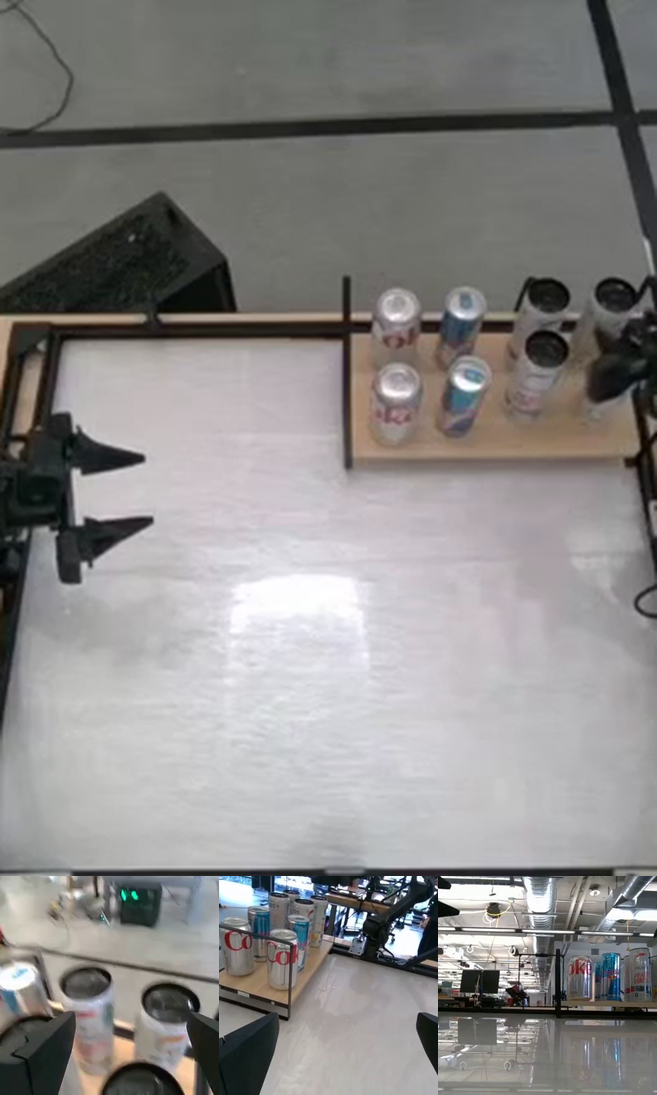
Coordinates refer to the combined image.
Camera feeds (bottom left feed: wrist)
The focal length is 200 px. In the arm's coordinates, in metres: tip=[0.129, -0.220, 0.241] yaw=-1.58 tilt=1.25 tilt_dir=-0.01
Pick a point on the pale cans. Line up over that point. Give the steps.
Pale cans: at (89, 1013)
Where the gripper would land: (128, 1091)
Error right in the image ≈ -0.036 m
Error up in the image ≈ 0.062 m
Image right, in the arm's axes = (cos(yaw), sin(yaw)) = (cos(-1.58), sin(-1.58)) = (-0.009, -1.000)
Image up, in the arm's axes = (-sin(yaw), cos(yaw)) = (1.000, -0.009)
Move = error right × image right + error up × image up = -0.036 × (-0.009, -1.000) + 0.062 × (1.000, -0.009) = (0.062, 0.035) m
Goal = tip + move = (0.129, -0.220) + (0.062, 0.035) = (0.191, -0.185) m
Length of the move = √(0.062² + 0.035²) = 0.071 m
Lined up already (within 0.02 m)? 0.071 ≥ 0.02, so no
